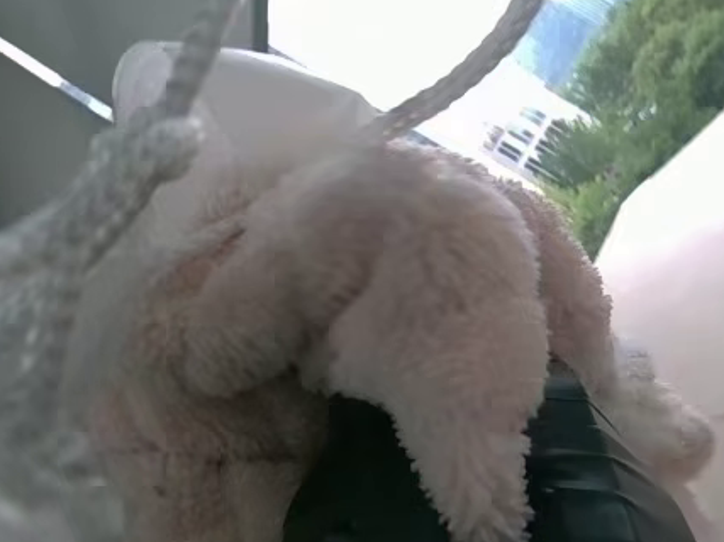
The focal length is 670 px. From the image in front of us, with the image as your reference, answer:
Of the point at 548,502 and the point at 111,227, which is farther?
the point at 111,227

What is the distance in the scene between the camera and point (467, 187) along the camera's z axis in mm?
64

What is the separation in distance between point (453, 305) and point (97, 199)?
0.059m

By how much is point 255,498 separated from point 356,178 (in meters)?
0.041

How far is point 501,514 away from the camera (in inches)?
2.20

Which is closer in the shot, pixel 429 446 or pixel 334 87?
pixel 429 446

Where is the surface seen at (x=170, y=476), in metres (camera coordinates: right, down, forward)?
(-0.024, 0.026, 0.085)

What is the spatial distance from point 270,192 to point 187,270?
0.015 m

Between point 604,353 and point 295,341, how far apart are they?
1.89 inches

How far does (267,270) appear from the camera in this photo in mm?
73

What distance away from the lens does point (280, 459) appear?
8.2 centimetres

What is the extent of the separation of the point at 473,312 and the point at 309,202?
0.076ft

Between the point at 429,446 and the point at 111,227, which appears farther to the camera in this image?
the point at 111,227

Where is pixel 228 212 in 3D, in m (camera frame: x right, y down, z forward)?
(-0.019, -0.008, 0.094)

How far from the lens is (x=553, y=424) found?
61 millimetres

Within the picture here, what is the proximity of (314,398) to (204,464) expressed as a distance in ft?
0.059

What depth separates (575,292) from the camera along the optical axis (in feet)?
0.274

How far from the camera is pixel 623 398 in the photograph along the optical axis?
10.4 centimetres

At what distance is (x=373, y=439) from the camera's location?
62 millimetres

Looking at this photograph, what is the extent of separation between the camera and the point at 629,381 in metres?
0.105

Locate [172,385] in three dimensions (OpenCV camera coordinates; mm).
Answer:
(-24, 14, 84)
